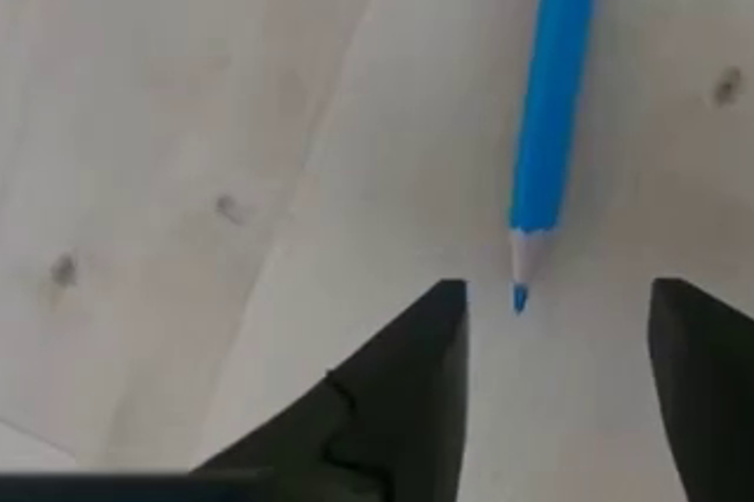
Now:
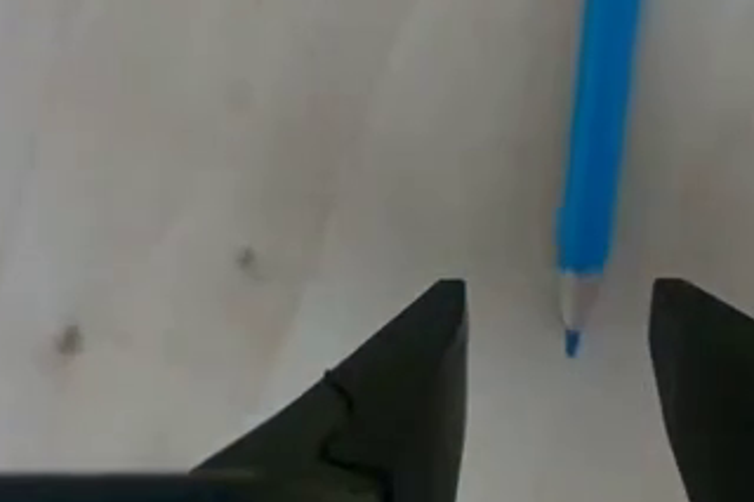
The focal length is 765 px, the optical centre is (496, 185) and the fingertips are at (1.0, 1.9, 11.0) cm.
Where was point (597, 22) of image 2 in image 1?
[553, 2]
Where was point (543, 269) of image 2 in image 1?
[495, 229]
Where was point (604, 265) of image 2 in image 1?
[554, 228]
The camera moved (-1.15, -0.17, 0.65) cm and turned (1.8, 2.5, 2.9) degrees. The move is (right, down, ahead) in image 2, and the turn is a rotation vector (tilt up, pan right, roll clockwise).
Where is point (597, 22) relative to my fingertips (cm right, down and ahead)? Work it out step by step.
Match in image 1: (553, 2)
Lens distortion: small
With the camera's turn undone = (553, 2) rotated by (-1.8, -2.5, -2.9) degrees = (511, 26)
Disparity in x = 511 - 597 = -86 px
Pixels from centre = 511 - 496 = 15 px
Depth = (focal length · move right - pixels from centre · move ahead) / disparity = (765 · (-1.15) - 15 · 0.65) / (-86) = (-879.75 - 9.75) / (-86) = -889.5 / (-86) = 10.3 cm
Right of the camera = (x - centre x) · depth / focal length = (597 - 496) · 10.3 / 765 = 1.4 cm
Down from the camera = (y - centre y) · depth / focal length = (22 - 185) · 10.3 / 765 = -2.2 cm
Offset = (right, down, depth) - fingertips = (1.4, -2.2, 10.3) - (1.0, 1.9, 11.0) = (0.4, -4.1, -0.7) cm
Would the fingertips close on that exact spot? no
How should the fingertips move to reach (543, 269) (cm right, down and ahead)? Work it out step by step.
Match in image 1: (495, 229)
Lens distortion: small
With the camera's turn undone = (495, 229) rotated by (-1.8, -2.5, -2.9) degrees = (464, 254)
Disparity in x = 464 - 543 = -79 px
Pixels from centre = 464 - 496 = -32 px
Depth = (focal length · move right - pixels from centre · move ahead) / disparity = (765 · (-1.15) - (-32) · 0.65) / (-79) = (-879.75 - (-20.8)) / (-79) = -858.95 / (-79) = 10.9 cm
Right of the camera = (x - centre x) · depth / focal length = (543 - 496) · 10.9 / 765 = 0.7 cm
Down from the camera = (y - centre y) · depth / focal length = (269 - 185) · 10.9 / 765 = 1.2 cm
Offset = (right, down, depth) - fingertips = (0.7, 1.2, 10.9) - (1.0, 1.9, 11.0) = (-0.3, -0.7, -0.1) cm
Would the fingertips close on that exact spot? yes
